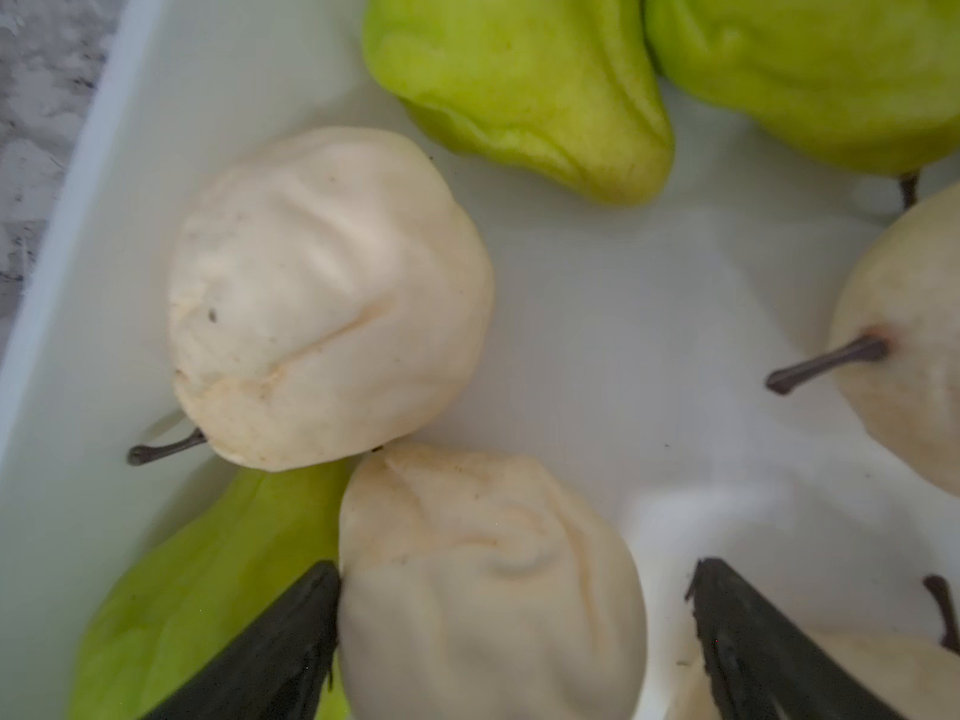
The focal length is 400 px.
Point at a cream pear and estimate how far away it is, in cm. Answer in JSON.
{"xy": [485, 579], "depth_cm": 7.9}
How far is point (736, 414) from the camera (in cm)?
12.8
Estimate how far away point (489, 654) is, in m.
0.074
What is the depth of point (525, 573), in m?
0.080
